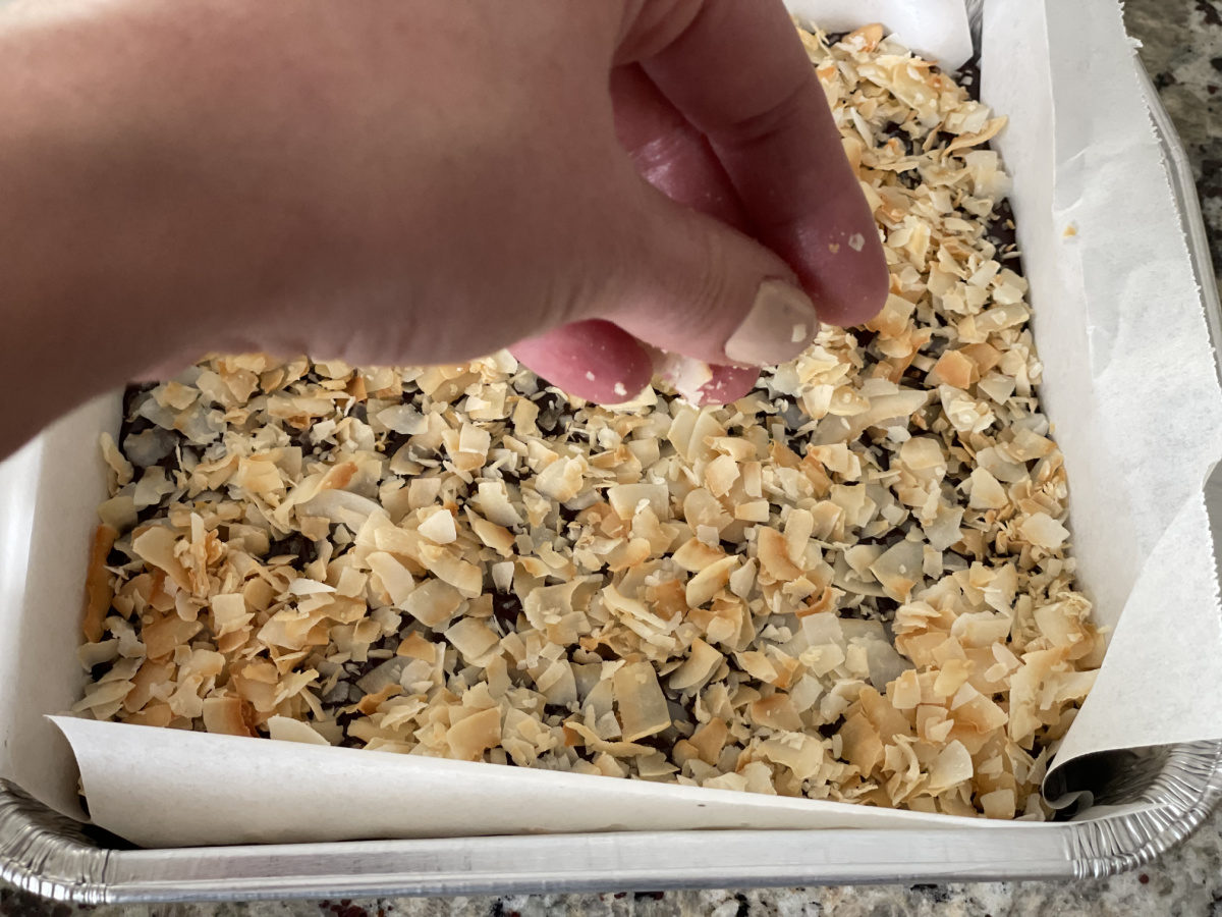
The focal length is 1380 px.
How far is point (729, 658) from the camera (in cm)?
30.9
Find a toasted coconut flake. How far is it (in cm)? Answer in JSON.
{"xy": [640, 701], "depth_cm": 29.7}
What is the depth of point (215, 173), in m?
0.168
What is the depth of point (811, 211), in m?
0.256
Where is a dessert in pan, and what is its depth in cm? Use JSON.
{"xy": [640, 532], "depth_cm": 31.7}
